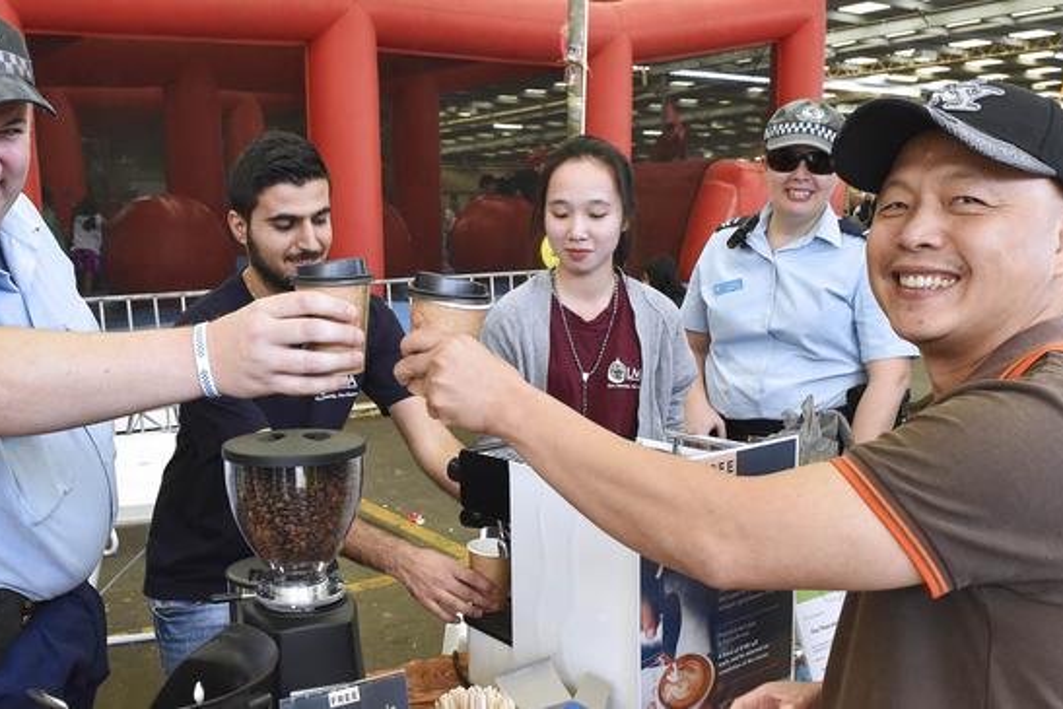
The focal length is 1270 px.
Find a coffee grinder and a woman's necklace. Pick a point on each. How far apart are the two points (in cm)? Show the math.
Coffee grinder: pixel (296, 548), depth ~ 157.0 cm
Woman's necklace: pixel (601, 346), depth ~ 266.1 cm
Offset across the image ~ 55.9 cm
Depth offset = 266.1 - 157.0 = 109.1 cm
Total distance = sqrt(offset across the image**2 + depth offset**2) = sqrt(55.9**2 + 109.1**2) = 122.6 cm
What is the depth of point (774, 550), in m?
1.245
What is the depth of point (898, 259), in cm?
137.8
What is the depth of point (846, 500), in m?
1.226
